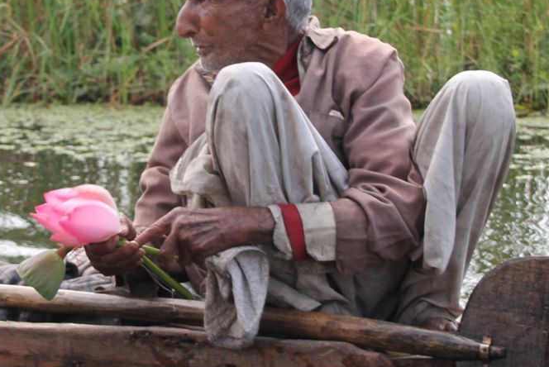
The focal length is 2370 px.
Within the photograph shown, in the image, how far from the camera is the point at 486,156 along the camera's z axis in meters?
4.88

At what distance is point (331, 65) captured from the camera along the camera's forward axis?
17.5ft

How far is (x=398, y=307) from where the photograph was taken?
17.6 feet

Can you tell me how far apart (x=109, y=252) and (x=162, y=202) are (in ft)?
2.64

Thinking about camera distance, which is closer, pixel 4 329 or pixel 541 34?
pixel 4 329

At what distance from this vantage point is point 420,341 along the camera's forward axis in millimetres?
4678

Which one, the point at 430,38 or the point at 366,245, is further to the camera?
the point at 430,38

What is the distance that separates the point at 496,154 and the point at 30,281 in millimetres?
991

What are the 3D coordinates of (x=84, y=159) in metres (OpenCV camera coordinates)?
(-0.89, -0.11, 11.14)

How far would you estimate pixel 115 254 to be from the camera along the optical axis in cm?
487

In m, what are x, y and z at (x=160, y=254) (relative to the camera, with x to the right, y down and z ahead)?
(-0.24, 0.15, 4.97)

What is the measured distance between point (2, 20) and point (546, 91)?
305 cm

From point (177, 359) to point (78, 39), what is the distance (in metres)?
8.12

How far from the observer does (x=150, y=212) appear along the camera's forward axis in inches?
224

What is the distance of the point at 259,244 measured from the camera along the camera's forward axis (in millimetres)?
4882

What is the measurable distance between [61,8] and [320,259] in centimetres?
814

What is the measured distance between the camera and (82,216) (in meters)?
4.51

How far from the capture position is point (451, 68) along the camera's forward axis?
12265 millimetres

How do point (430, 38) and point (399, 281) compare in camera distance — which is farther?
point (430, 38)

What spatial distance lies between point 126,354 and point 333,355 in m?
0.53

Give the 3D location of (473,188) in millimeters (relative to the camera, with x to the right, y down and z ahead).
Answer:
(416, 10, 4963)
